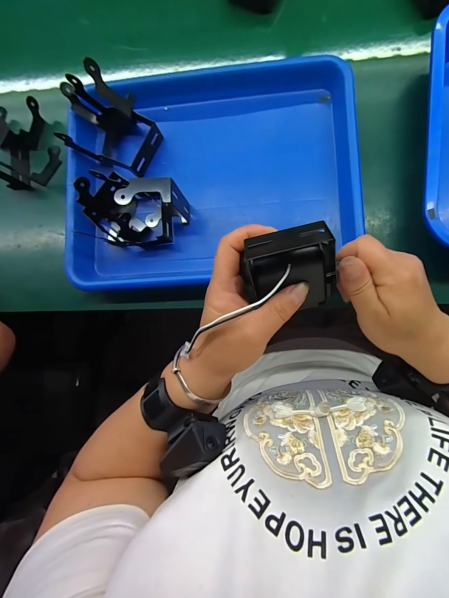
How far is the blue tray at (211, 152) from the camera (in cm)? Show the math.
Edges: (66, 176), (361, 178)
Actual size ≈ 34.5 cm
Size in the image = √((361 - 66)² + (178 - 176)²) = 295 px
Focal length ≈ 260 px
Depth = focal length · actual size / size in the image = 260 · 34.5 / 295 = 30.4 cm
